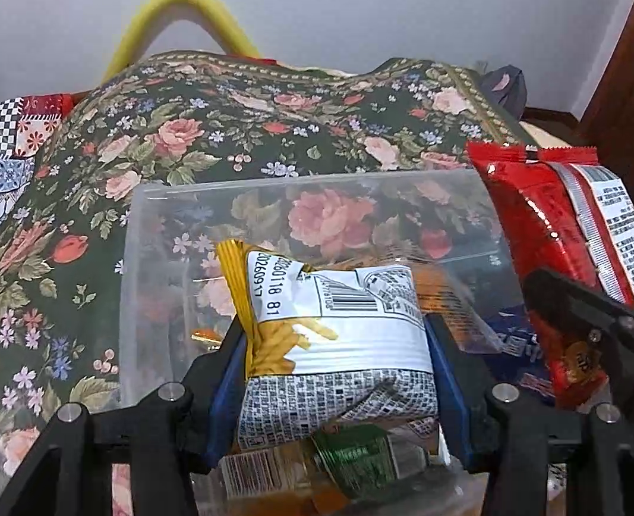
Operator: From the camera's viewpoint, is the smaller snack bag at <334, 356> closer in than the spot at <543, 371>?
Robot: yes
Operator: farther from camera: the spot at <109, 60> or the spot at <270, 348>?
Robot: spot at <109, 60>
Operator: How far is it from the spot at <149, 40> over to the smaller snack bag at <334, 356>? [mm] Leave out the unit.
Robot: 1332
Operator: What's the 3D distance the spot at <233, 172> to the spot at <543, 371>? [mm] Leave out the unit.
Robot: 246
